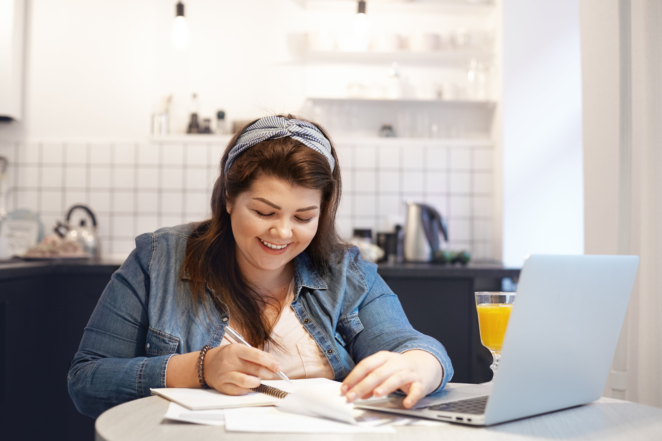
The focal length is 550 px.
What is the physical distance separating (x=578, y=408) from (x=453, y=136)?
2.47 meters

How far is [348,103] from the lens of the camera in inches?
124

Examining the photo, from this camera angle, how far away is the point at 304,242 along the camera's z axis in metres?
1.17

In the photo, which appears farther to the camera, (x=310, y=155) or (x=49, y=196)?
(x=49, y=196)

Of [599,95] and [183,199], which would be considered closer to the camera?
[599,95]

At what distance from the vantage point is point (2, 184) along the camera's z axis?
2.96 metres

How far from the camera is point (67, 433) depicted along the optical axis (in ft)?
7.86

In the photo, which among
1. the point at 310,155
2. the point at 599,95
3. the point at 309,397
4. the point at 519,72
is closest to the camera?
the point at 309,397

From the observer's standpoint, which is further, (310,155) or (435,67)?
(435,67)

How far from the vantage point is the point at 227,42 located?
124 inches

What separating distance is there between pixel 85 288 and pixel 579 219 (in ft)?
8.09

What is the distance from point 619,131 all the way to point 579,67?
5.75 feet

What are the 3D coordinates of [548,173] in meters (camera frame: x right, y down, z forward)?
(1.16, -0.25, 2.95)

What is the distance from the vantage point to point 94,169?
304cm

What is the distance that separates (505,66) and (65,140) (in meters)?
2.41

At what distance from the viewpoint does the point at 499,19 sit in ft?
9.77

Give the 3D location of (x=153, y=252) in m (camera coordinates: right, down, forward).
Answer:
(-0.38, 0.07, 1.19)

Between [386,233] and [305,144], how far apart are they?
176 cm

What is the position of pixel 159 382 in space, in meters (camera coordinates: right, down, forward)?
(-0.29, 0.28, 0.94)

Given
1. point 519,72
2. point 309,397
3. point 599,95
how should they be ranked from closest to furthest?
point 309,397 → point 599,95 → point 519,72

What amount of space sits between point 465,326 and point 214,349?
1756 millimetres

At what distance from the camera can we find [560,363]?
28.8 inches

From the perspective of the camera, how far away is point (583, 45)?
1626 mm
